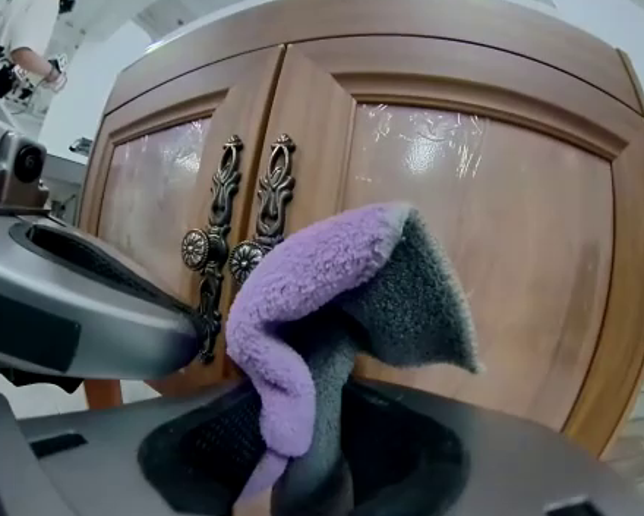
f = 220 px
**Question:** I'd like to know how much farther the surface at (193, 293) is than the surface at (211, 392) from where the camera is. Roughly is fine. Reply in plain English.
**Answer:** 6 centimetres.

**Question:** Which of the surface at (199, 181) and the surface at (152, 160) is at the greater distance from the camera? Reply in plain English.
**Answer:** Farther: the surface at (152, 160)

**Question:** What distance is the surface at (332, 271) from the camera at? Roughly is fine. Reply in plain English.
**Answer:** About 6 centimetres.

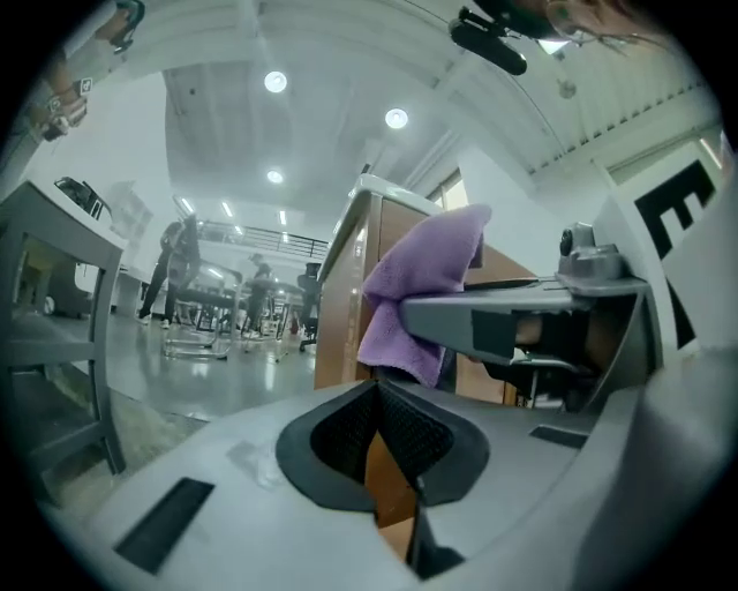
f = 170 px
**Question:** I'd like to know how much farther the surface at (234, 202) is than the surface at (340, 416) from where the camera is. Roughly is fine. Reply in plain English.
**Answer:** 438 centimetres.

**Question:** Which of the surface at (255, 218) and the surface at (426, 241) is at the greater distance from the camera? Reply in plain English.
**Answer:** Farther: the surface at (255, 218)

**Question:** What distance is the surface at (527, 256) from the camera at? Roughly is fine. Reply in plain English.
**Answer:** About 191 centimetres.

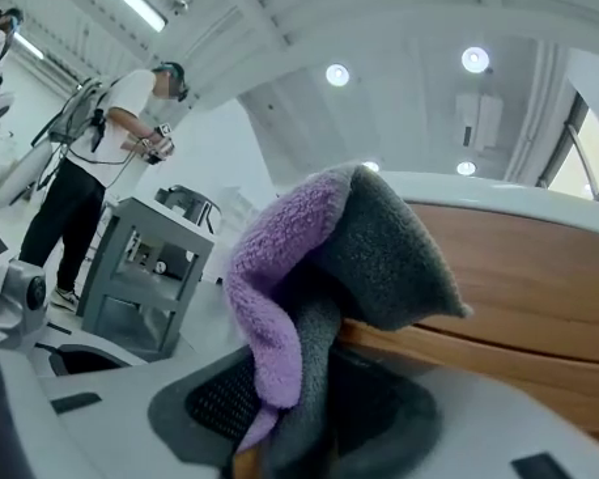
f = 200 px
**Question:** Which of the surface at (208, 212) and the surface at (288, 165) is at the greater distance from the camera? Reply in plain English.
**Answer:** Farther: the surface at (288, 165)

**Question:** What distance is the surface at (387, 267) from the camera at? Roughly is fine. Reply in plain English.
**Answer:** About 7 centimetres.

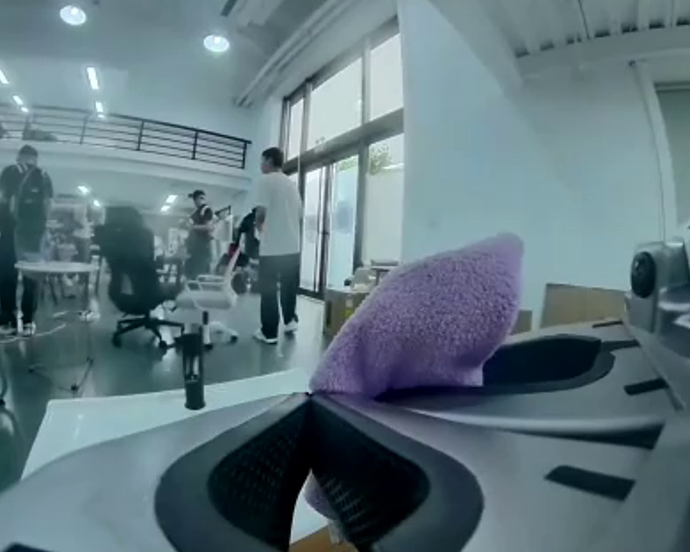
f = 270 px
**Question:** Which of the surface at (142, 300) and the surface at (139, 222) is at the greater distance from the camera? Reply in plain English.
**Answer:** Farther: the surface at (142, 300)

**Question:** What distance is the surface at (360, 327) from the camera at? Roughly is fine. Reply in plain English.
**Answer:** About 10 centimetres.

